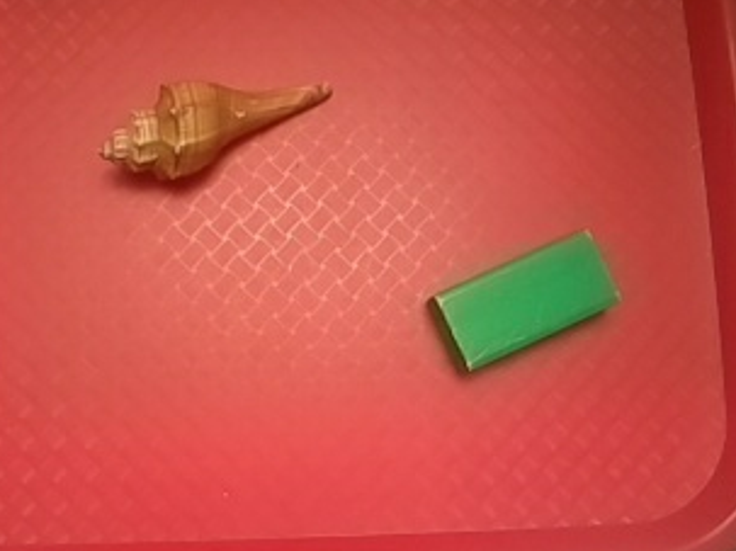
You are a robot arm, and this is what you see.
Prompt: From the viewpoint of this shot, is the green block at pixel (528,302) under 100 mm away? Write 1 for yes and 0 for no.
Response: 0

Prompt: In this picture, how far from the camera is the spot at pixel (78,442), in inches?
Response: Around 11.6 in.

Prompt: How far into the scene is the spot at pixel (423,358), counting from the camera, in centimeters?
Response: Maybe 32.2 cm.

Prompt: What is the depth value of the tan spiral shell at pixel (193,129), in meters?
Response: The camera is 0.308 m from the tan spiral shell at pixel (193,129).

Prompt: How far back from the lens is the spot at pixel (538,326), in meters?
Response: Close to 0.319 m.

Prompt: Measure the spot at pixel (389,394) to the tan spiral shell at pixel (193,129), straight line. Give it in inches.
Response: Roughly 5.0 in.

